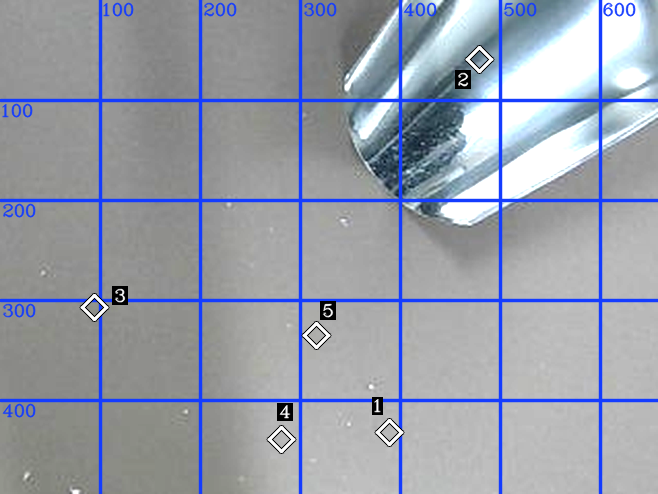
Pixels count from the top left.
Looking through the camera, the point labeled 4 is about 358 millimeters away.
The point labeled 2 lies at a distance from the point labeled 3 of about 169 millimeters.
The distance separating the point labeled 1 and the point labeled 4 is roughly 40 millimeters.
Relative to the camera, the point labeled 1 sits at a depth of 356 millimeters.
